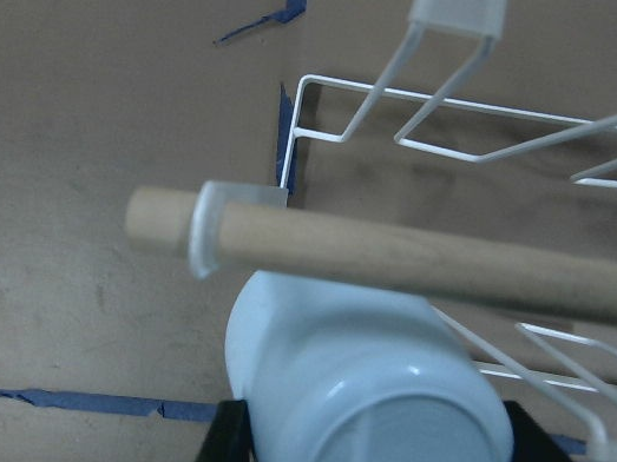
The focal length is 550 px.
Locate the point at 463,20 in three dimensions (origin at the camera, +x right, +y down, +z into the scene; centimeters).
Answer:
(3.4, -4.6, 11.7)

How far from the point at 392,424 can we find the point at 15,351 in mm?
251

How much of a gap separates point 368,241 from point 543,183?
19.8 centimetres

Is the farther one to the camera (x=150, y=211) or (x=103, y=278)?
(x=103, y=278)

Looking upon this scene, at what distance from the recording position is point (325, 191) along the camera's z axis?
278mm

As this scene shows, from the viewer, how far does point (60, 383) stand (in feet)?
0.976

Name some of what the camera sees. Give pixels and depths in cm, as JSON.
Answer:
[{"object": "wooden stick", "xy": [420, 255], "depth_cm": 10.3}]

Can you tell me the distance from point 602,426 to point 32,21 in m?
0.359

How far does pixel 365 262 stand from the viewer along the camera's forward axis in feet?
0.339

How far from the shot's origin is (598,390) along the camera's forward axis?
0.898 ft

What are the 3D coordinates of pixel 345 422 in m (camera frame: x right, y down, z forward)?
(0.008, 0.041, 0.116)

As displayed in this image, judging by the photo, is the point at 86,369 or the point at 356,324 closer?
the point at 356,324

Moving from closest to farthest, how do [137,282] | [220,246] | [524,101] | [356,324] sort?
[220,246], [356,324], [524,101], [137,282]

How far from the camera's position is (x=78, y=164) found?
0.943 feet

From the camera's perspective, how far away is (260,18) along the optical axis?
27.4 cm

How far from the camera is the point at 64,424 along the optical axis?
299 mm

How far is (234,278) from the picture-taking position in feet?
0.936

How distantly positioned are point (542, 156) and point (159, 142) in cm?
19.4
